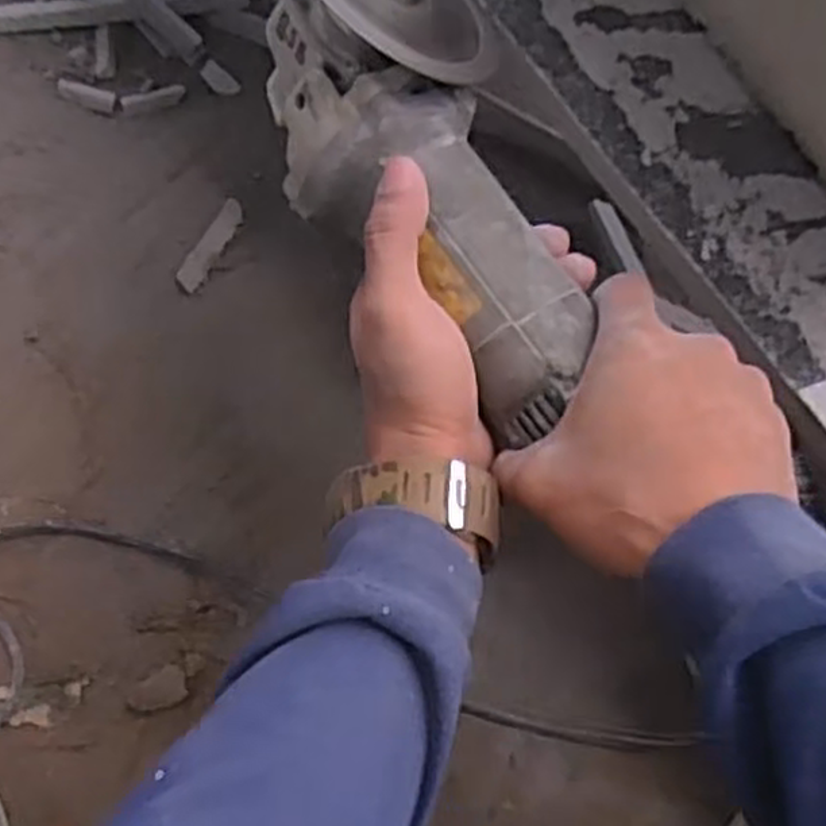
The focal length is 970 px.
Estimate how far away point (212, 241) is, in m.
0.653
